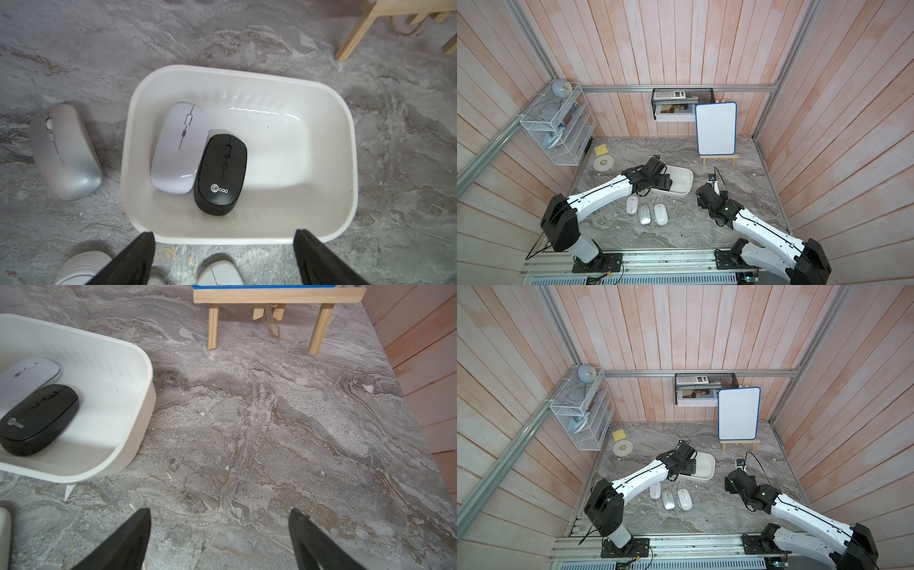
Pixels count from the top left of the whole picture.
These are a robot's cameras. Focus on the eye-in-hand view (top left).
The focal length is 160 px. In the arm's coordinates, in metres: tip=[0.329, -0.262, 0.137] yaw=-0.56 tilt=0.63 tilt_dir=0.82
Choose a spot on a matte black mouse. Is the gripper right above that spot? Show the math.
Matte black mouse: at (221, 174)
Spot straight below the gripper: (213, 204)
Error right in the image ≈ 0.009 m
Error up in the image ≈ 0.031 m
Image right, in the arm's axes = (cos(yaw), sin(yaw)) = (cos(-0.56), sin(-0.56)) = (0.847, -0.531)
Image up, in the arm's axes = (-sin(yaw), cos(yaw)) = (0.531, 0.847)
Move = error right × image right + error up × image up = 0.009 × (0.847, -0.531) + 0.031 × (0.531, 0.847) = (0.024, 0.021) m
Goal = tip + move = (0.329, -0.262) + (0.024, 0.021) = (0.353, -0.241) m
Length of the move = √(0.024² + 0.021²) = 0.032 m
Lined up (within 0.02 m)? 0.032 ≥ 0.02, so no
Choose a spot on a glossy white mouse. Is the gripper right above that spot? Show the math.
Glossy white mouse: at (179, 147)
Spot straight below the gripper: (213, 204)
Error right in the image ≈ -0.040 m
Error up in the image ≈ 0.061 m
Image right, in the arm's axes = (cos(yaw), sin(yaw)) = (cos(-0.56), sin(-0.56)) = (0.847, -0.531)
Image up, in the arm's axes = (-sin(yaw), cos(yaw)) = (0.531, 0.847)
Move = error right × image right + error up × image up = -0.040 × (0.847, -0.531) + 0.061 × (0.531, 0.847) = (-0.001, 0.073) m
Goal = tip + move = (0.329, -0.262) + (-0.001, 0.073) = (0.328, -0.189) m
Length of the move = √((-0.001)² + 0.073²) = 0.073 m
Lined up (within 0.02 m)? 0.073 ≥ 0.02, so no
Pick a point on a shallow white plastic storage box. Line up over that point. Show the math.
Shallow white plastic storage box: at (328, 173)
Spot straight below the gripper: (213, 204)
Error right in the image ≈ 0.148 m
Error up in the image ≈ 0.033 m
Image right, in the arm's axes = (cos(yaw), sin(yaw)) = (cos(-0.56), sin(-0.56)) = (0.847, -0.531)
Image up, in the arm's axes = (-sin(yaw), cos(yaw)) = (0.531, 0.847)
Move = error right × image right + error up × image up = 0.148 × (0.847, -0.531) + 0.033 × (0.531, 0.847) = (0.143, -0.051) m
Goal = tip + move = (0.329, -0.262) + (0.143, -0.051) = (0.472, -0.313) m
Length of the move = √(0.143² + (-0.051)²) = 0.152 m
Lined up already (within 0.02 m)? 0.152 ≥ 0.02, so no
